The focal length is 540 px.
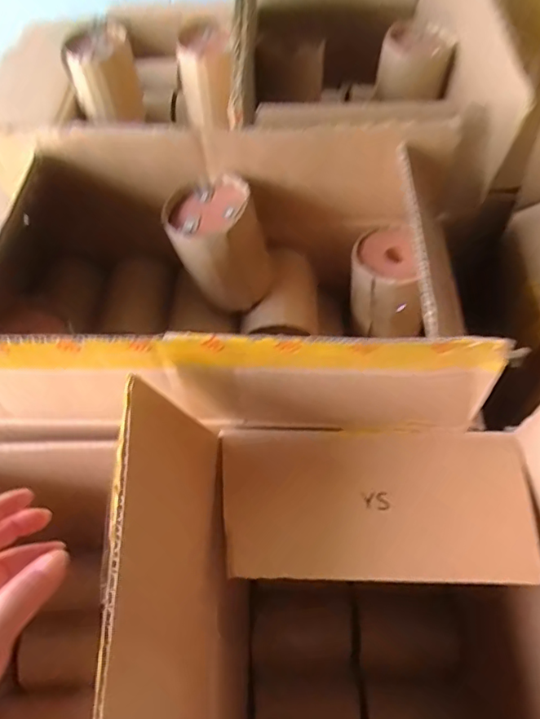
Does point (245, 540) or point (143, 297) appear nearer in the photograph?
point (245, 540)

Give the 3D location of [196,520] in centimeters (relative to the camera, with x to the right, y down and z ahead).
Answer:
(-5.4, 11.9, 40.0)

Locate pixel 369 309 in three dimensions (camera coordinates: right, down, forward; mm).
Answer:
(106, -53, 578)

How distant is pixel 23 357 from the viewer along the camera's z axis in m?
0.38

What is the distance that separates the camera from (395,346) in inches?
14.14

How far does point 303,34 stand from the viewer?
65.4 centimetres

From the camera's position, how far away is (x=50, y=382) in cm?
43.4

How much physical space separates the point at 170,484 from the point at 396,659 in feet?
1.20

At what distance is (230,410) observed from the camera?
453 mm

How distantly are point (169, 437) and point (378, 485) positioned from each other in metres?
0.17

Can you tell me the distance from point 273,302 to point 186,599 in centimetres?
30.8

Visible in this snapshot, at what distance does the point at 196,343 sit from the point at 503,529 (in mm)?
256

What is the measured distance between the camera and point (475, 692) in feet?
1.82

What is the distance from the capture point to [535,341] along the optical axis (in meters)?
0.52

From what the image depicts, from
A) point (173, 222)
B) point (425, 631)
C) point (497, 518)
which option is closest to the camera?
point (497, 518)

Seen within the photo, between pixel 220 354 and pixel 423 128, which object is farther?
pixel 423 128

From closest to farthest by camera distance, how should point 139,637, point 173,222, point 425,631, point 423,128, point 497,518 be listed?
point 139,637, point 497,518, point 423,128, point 173,222, point 425,631

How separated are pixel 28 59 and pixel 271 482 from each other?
62.3 cm

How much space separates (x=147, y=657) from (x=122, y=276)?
39.5 centimetres

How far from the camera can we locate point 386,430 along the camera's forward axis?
0.45m

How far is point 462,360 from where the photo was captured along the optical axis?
36.5cm

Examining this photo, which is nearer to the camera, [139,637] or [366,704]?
[139,637]

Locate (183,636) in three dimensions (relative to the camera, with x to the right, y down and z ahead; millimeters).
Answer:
(-59, 188, 368)
